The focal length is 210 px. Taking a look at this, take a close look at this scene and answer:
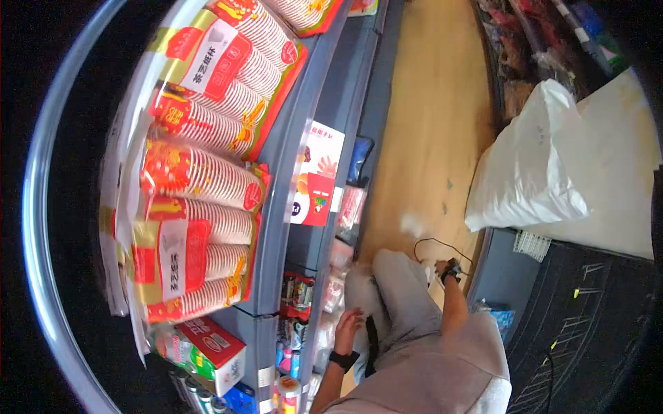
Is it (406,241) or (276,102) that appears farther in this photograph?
(406,241)

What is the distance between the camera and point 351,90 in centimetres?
58.6

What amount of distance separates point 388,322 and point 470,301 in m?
0.593

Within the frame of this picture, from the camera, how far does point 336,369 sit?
0.404m

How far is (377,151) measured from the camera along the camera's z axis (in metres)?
0.976

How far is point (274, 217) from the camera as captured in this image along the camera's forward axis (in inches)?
11.84

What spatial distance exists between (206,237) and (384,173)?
98.4 cm

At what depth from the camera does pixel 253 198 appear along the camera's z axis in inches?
9.77

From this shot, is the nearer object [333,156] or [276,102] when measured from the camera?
[276,102]

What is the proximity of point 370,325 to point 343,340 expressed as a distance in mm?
157

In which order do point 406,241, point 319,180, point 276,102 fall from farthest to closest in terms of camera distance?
point 406,241 > point 319,180 > point 276,102

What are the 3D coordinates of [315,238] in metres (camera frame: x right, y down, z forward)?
(-0.088, 0.060, 0.608)

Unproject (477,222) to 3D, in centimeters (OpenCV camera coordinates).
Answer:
(64.6, 2.2, 89.6)

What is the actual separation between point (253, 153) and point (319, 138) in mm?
269

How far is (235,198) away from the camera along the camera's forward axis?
0.721 ft

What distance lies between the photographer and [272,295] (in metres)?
0.319

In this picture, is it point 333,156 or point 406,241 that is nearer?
point 333,156

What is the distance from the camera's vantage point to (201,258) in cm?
18.5

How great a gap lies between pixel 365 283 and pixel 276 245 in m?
0.477

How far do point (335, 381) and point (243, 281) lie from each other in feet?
1.110

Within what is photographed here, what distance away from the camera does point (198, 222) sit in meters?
0.178

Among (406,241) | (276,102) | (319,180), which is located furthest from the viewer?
(406,241)

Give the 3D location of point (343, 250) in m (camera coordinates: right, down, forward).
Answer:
(-0.008, 0.145, 0.949)
